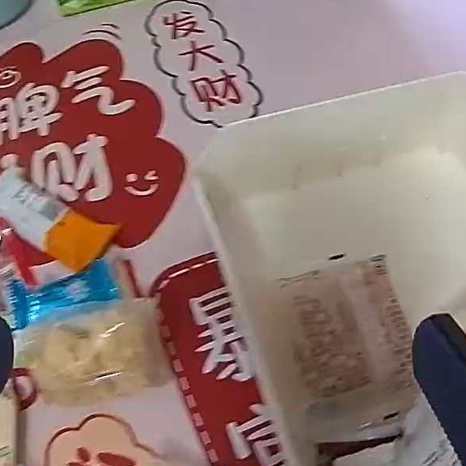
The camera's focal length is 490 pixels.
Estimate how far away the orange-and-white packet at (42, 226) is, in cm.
38.4
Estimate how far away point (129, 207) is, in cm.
38.7
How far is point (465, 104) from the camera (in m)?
0.350
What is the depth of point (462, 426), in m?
0.079
